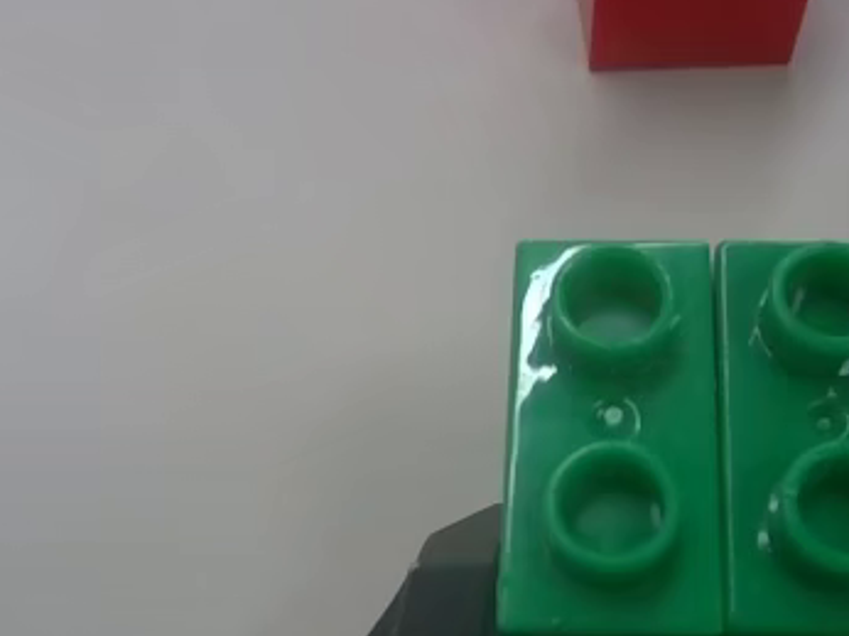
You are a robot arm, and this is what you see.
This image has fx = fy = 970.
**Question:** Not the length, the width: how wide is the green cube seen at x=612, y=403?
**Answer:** 16 mm

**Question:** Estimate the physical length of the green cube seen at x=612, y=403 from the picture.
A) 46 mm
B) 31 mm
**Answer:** B

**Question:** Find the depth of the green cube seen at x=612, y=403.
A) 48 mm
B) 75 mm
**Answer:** B

